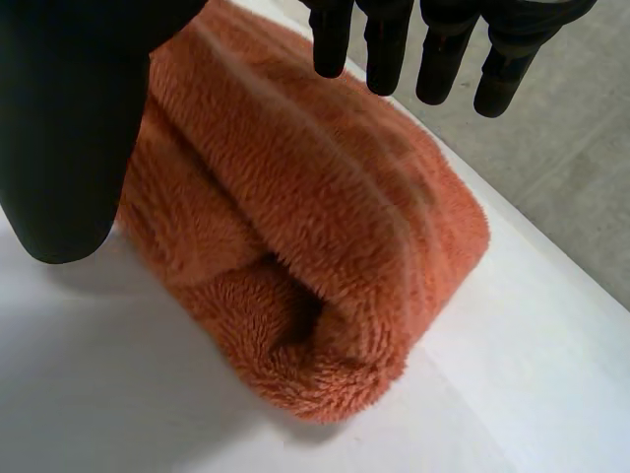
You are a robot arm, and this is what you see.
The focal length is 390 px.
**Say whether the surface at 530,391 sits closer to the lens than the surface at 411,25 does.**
Yes

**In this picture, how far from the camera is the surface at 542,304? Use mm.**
312 mm

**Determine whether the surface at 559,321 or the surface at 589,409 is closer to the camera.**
The surface at 589,409

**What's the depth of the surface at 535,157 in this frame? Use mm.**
619 mm

